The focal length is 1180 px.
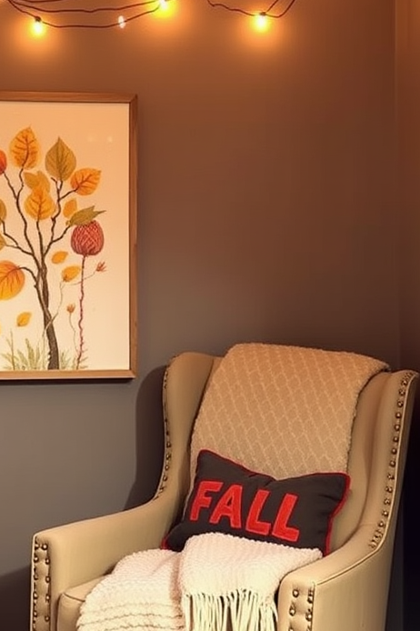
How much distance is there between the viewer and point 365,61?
3.74 m

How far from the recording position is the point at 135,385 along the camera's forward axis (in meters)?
3.63

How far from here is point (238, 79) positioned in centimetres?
367

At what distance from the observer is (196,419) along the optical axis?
3.50 metres

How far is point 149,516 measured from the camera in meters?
3.34

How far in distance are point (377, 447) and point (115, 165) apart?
1.14 meters

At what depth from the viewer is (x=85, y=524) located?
10.2 ft

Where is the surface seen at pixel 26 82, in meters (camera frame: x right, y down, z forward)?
(-0.55, -0.71, 3.53)

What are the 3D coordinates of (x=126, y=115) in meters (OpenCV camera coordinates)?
(-0.25, -0.61, 3.57)

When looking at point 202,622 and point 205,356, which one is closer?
point 202,622

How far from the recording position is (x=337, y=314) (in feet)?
12.3

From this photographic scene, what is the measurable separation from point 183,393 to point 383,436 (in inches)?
24.5

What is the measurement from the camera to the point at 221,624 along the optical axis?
2703 mm

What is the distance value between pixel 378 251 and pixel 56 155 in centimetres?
106

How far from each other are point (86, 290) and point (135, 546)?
2.58 ft

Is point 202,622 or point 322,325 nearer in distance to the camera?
point 202,622

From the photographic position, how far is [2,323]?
351cm

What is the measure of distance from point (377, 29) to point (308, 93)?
0.30m

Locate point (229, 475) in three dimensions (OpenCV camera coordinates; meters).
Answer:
(0.05, 0.44, 3.27)

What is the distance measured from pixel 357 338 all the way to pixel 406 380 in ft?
1.66
